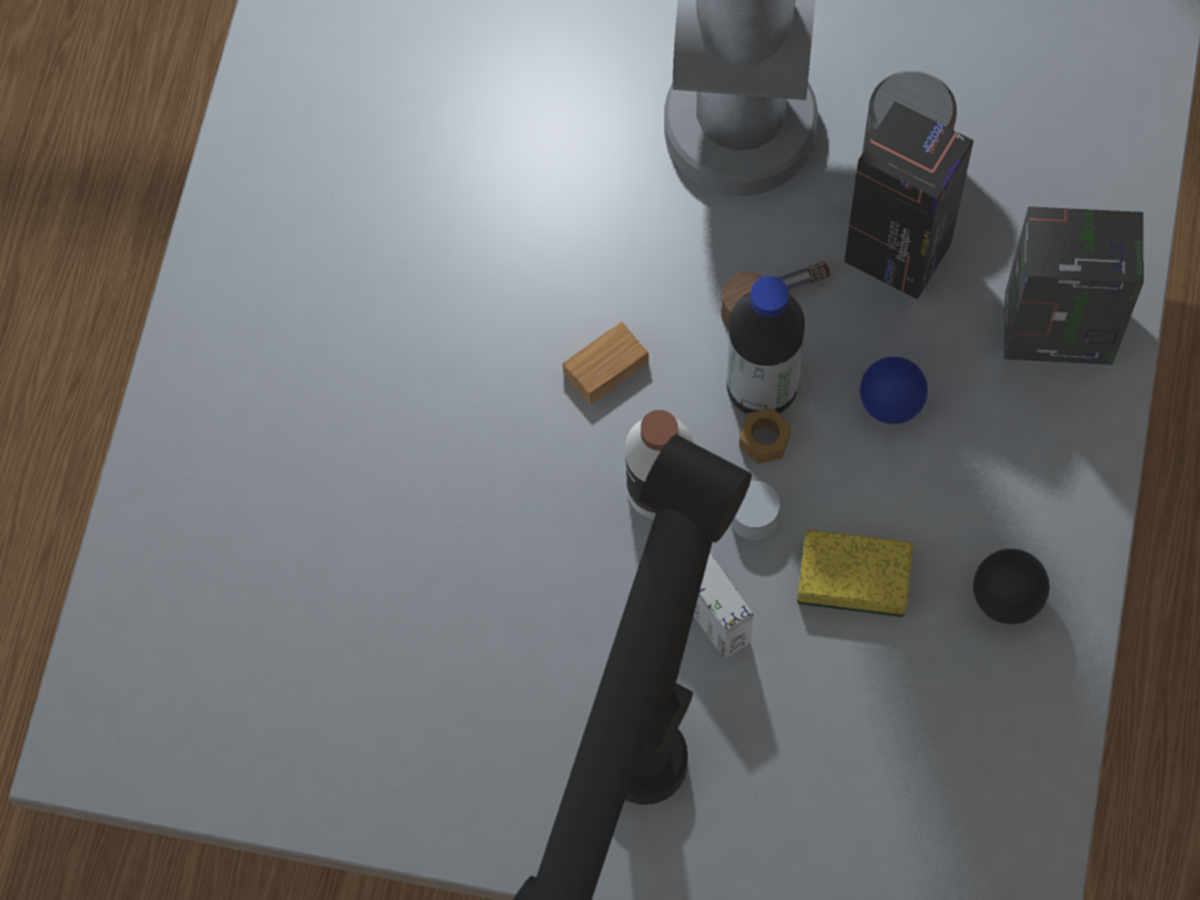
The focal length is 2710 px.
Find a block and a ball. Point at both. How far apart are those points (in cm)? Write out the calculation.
Block: pixel (605, 362), depth ~ 229.0 cm
Ball: pixel (893, 390), depth ~ 223.9 cm
Offset across the image ~ 23.9 cm
Depth offset = 229.0 - 223.9 = 5.1 cm
Total distance = sqrt(offset across the image**2 + depth offset**2) = sqrt(23.9**2 + 5.1**2) = 24.4 cm
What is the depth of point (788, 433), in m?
2.26
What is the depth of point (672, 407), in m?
2.30
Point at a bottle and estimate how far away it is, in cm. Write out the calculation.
Position in the image: (765, 348)
Opposite edges: (728, 343), (802, 347)
Size in the image = sqrt((802 - 728)**2 + (347 - 343)**2) = 74 px
Real size ~ 6.0 cm
Depth = focal length * real size / size in the image = 2710 * 6.0 / 74 = 219.7 cm
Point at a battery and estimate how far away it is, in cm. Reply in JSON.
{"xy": [806, 275], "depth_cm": 232.5}
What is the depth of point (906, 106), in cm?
227.4
